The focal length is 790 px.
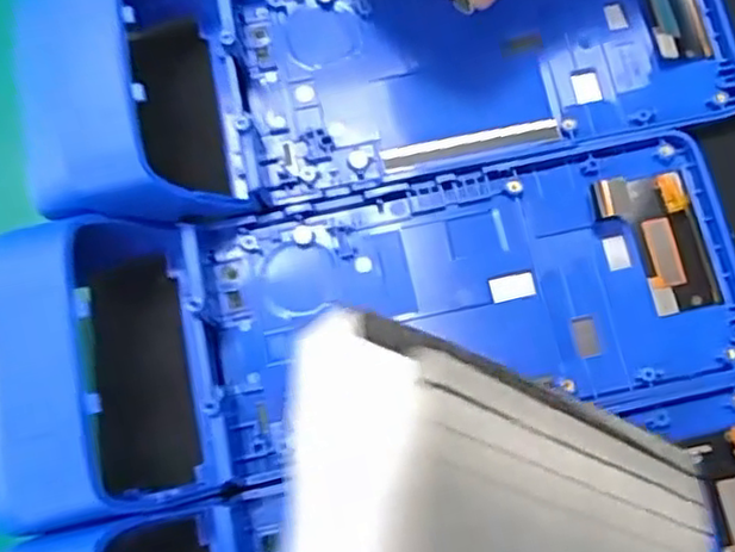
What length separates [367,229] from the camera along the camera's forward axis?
0.25m

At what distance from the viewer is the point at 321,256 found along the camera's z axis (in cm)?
25.1

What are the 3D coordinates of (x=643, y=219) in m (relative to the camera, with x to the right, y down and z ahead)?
(0.088, -0.018, 0.246)

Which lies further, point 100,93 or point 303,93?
point 303,93

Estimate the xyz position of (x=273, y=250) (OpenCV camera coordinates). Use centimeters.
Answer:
(-3.0, -0.8, 25.1)

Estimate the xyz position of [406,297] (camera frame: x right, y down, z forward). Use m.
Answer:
(0.012, 0.007, 0.247)

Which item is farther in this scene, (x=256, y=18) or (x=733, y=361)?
(x=256, y=18)

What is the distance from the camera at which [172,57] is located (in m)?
0.28

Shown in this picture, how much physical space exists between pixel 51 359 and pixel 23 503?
3.6 centimetres

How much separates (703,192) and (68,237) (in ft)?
0.64

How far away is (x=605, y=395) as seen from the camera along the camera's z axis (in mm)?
236

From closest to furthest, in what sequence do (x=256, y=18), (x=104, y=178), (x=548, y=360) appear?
(x=104, y=178) < (x=548, y=360) < (x=256, y=18)

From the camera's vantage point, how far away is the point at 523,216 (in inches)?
9.83

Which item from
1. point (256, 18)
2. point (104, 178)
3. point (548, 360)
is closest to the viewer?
point (104, 178)

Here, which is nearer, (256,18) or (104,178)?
(104,178)

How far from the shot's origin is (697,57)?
258 millimetres

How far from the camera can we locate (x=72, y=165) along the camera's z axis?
22.3 cm

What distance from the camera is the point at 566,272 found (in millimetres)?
246

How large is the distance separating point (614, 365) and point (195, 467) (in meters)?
0.13

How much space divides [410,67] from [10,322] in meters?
0.15

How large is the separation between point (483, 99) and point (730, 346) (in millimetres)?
111

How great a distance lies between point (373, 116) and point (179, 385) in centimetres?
10.8

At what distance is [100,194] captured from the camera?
0.724 feet
